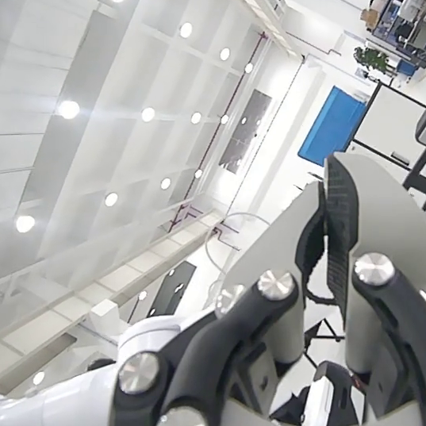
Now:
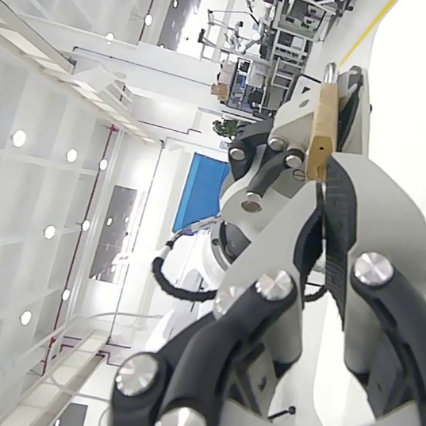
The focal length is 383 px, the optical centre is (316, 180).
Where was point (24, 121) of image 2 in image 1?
[192, 15]
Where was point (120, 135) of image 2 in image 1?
[268, 43]
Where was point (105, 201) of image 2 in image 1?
[244, 102]
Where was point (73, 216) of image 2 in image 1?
[216, 108]
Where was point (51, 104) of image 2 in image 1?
[216, 3]
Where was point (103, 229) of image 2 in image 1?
[237, 126]
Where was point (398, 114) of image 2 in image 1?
out of view
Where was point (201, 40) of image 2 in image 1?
out of view
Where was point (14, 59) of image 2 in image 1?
out of view
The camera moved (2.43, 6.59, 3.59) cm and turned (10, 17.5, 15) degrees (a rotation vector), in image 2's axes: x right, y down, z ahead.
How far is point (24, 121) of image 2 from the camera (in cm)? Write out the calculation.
Same point in image 1: (192, 15)
Lens distortion: too large to triangulate
Estimated depth ≈ 447.2 cm
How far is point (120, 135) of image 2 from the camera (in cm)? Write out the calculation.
Same point in image 1: (268, 43)
Lens distortion: too large to triangulate
Estimated depth ≈ 619.5 cm
